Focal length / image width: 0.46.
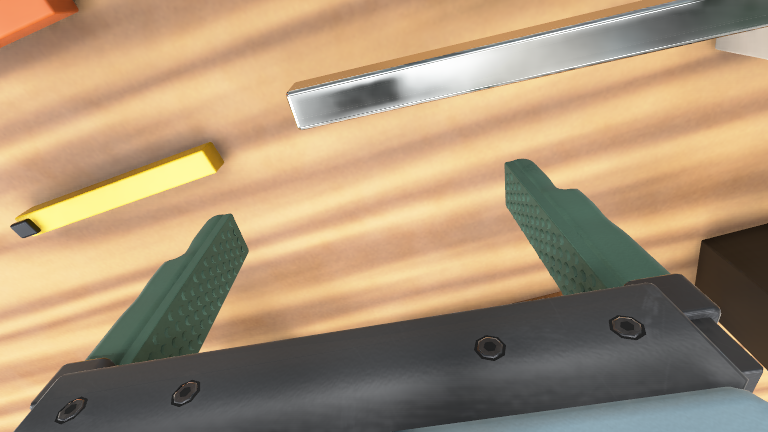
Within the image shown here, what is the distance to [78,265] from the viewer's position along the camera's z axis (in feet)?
1.165

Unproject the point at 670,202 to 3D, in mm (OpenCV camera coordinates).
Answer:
(256, -12, 329)

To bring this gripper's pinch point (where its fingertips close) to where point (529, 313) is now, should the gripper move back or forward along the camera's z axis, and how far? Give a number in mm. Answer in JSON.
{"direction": "back", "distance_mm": 91}

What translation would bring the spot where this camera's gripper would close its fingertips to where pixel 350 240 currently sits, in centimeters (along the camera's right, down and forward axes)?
(-2.5, 2.6, 19.3)

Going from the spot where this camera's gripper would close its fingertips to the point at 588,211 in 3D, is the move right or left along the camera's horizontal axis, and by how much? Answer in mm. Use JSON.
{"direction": "right", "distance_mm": 64}

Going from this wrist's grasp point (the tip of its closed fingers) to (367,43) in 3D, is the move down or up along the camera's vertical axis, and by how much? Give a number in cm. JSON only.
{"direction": "up", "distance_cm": 11.6}

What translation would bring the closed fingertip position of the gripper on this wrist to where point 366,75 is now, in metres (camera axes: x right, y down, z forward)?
(0.000, -0.049, -0.015)

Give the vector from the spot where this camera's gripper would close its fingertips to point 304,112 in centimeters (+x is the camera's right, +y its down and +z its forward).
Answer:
(-2.5, -3.7, -0.9)

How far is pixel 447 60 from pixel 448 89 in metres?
0.010

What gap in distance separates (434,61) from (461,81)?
13 millimetres

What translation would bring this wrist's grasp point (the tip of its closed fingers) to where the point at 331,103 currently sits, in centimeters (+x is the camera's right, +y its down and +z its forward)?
(-1.4, -4.0, -1.1)

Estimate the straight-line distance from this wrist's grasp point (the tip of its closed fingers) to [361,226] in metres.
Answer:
0.185

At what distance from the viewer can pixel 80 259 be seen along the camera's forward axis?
0.351 metres

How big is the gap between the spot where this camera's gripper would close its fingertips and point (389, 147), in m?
0.153

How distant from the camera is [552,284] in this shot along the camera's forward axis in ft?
1.246

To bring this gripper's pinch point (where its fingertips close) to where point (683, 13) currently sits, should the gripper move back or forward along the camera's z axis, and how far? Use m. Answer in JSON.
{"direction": "back", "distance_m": 0.025}

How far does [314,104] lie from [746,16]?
156mm

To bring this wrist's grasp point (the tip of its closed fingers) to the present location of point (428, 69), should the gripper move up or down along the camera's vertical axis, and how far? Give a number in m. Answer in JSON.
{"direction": "up", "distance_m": 0.051}

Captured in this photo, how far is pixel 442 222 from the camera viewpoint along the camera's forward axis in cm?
33.6

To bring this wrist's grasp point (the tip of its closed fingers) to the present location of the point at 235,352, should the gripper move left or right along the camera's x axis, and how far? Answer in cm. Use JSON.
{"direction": "left", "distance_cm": 2.1}
